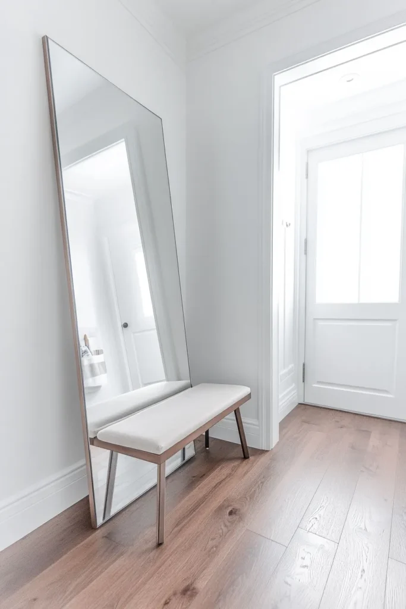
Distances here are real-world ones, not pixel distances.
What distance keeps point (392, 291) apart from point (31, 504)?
2465mm

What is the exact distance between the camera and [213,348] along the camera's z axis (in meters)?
2.23

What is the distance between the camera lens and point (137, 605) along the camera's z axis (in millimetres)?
1012

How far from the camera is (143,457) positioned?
4.20 feet

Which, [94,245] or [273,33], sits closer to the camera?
[94,245]

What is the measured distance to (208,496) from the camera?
61.1 inches

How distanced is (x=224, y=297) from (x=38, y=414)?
1.22 meters

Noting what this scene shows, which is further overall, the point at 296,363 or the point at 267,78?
the point at 296,363

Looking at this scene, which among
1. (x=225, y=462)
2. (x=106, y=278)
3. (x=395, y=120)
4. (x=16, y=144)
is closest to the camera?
(x=16, y=144)

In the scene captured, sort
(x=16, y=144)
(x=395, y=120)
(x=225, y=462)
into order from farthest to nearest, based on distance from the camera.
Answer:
(x=395, y=120)
(x=225, y=462)
(x=16, y=144)

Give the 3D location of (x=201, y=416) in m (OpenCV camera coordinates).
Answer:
(-0.01, 0.48, 1.49)

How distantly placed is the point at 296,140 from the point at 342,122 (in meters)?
0.34

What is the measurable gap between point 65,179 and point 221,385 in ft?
4.24

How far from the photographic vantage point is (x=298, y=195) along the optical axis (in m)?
2.78

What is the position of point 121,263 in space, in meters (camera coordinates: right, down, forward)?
(-0.39, -0.20, 1.66)

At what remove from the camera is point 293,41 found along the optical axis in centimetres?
190

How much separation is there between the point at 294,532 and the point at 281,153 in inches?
89.7

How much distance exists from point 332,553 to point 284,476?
20.0 inches

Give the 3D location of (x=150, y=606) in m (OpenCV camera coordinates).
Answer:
(-0.15, 0.87, 1.01)

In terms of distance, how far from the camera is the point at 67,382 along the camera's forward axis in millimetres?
1498

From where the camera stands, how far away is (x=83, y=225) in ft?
4.87

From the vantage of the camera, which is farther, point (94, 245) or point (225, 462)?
point (225, 462)

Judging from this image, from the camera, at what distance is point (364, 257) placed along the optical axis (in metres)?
2.57
